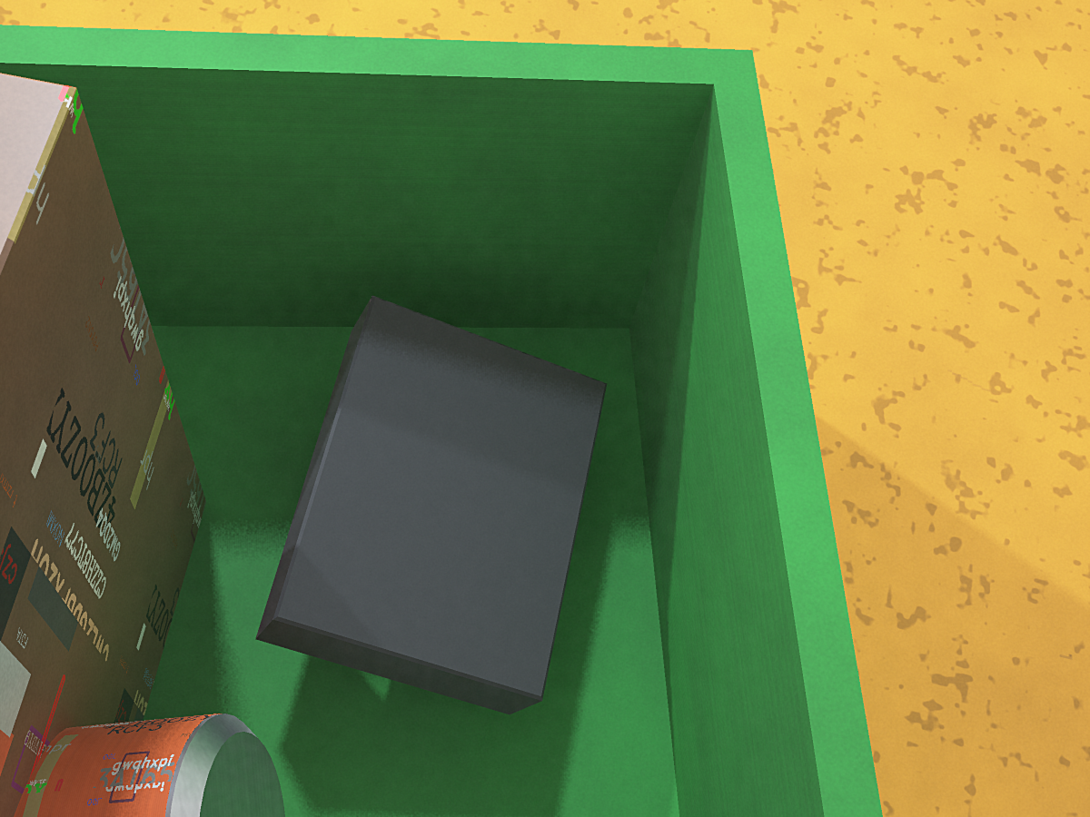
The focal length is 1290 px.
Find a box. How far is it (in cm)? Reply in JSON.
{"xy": [438, 512], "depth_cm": 32.5}
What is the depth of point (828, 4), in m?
0.489
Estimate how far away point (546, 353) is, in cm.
40.4
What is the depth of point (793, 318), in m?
0.281
